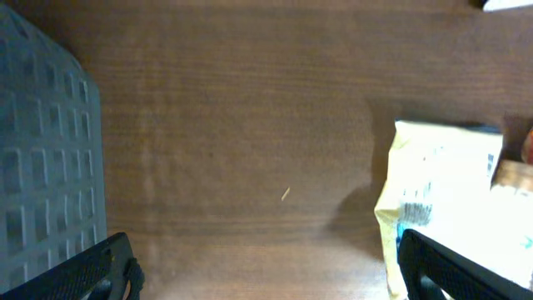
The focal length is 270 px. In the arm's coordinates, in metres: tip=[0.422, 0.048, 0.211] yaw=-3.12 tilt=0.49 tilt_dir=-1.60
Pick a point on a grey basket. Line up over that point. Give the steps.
Grey basket: pixel (52, 205)
Spot straight below the gripper: (262, 185)
Gap right in the picture: about -0.170 m
Gap up in the picture: about -0.007 m
Picture right, in the arm's axes = (cos(yaw), sin(yaw)) = (cos(-3.12), sin(-3.12)) = (-1.000, -0.022)
Picture up, in the arm's axes = (-sin(yaw), cos(yaw)) = (0.022, -1.000)
Move = gap right * picture right + gap up * picture up = -0.170 * (-1.000, -0.022) + (-0.007) * (0.022, -1.000) = (0.170, 0.011) m
New position = tip + move = (0.422, 0.048) + (0.170, 0.011) = (0.592, 0.059) m
Distance to move = sqrt(0.170^2 + 0.011^2) = 0.170 m
Lined up to begin with (within 0.02 m)? 0.170 >= 0.02, so no
